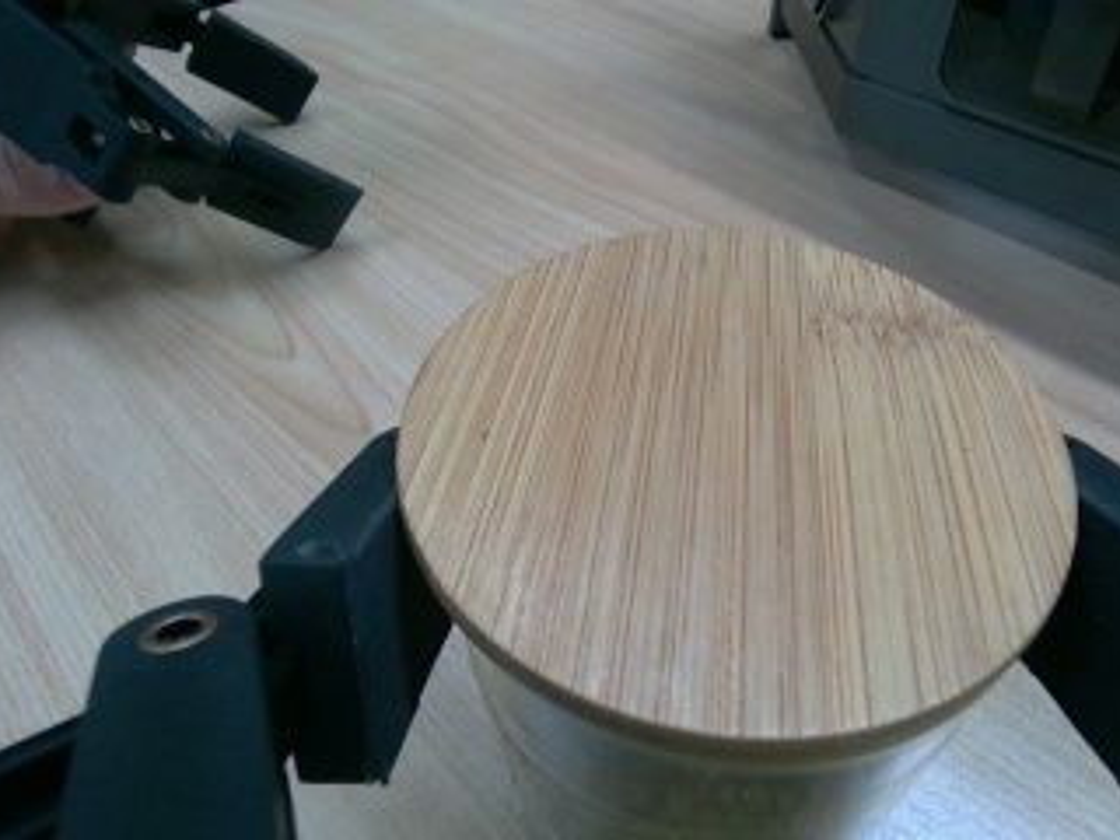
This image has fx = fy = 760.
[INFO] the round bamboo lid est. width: 5 cm.
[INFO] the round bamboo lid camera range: 6 cm.
